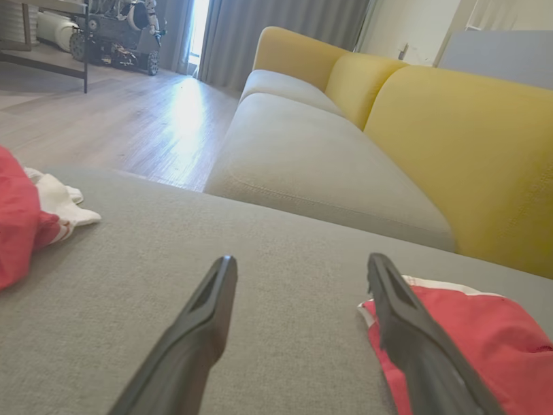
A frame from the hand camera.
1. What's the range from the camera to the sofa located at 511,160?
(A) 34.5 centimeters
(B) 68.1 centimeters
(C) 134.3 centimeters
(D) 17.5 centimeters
B
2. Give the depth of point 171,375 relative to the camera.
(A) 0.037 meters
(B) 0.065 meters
B
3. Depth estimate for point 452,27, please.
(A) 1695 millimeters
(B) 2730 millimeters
A
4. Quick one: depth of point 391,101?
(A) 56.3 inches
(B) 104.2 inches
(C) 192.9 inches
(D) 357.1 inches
A
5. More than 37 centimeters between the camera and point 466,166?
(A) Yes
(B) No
A
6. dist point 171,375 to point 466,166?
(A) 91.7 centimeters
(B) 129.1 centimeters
A
